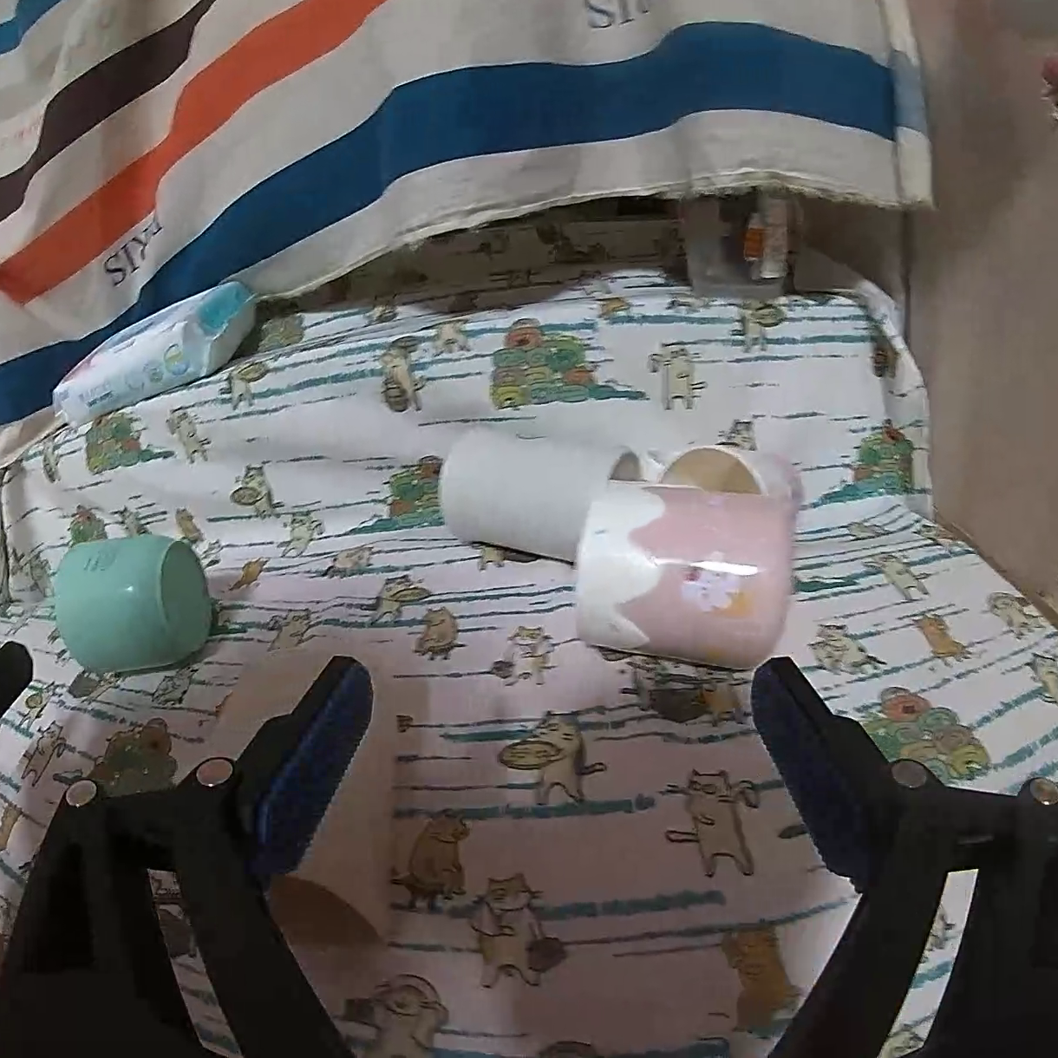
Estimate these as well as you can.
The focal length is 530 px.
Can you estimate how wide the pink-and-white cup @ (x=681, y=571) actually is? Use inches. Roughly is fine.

4 in

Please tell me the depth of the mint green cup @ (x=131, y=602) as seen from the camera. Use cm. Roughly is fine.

23 cm

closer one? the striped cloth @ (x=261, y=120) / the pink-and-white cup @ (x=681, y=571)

The pink-and-white cup

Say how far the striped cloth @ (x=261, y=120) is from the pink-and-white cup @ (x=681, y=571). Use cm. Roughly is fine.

44 cm

